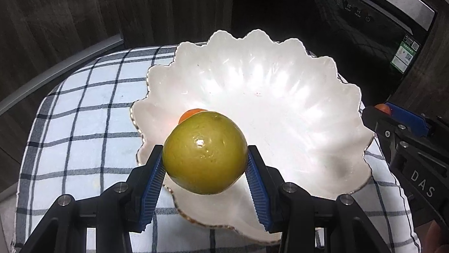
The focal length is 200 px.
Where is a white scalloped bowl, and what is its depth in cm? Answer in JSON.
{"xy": [287, 98], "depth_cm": 28.7}
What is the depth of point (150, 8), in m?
0.532
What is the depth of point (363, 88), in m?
0.404
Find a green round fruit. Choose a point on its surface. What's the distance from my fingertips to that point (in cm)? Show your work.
Where the fingertips would meet: pixel (204, 151), depth: about 13.1 cm
Green round fruit: pixel (204, 153), depth: about 9.2 cm
Ahead = object depth - fingertip depth = 9.2 - 13.1 = -3.9 cm
Right of the fingertips: about 0.0 cm
Down from the fingertips: about -1.0 cm
Total distance = sqrt(ahead^2 + right^2 + down^2) = sqrt((-3.9)^2 + 0.0^2 + (-1.0)^2) = 4.0 cm
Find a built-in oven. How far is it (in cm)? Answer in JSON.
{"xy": [348, 13], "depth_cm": 35.0}
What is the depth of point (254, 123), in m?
0.263
